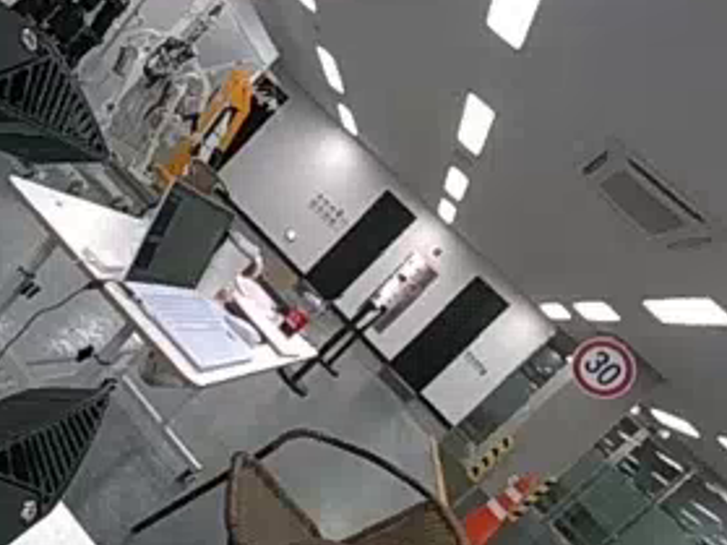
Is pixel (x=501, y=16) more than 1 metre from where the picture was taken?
yes

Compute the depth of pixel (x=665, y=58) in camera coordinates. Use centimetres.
284.7 centimetres

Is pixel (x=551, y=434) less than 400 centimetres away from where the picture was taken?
no

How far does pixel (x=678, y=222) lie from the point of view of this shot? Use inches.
153.4 inches

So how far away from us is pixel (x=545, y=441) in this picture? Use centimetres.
769.6 centimetres

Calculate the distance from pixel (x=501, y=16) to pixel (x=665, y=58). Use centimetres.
98.2 centimetres

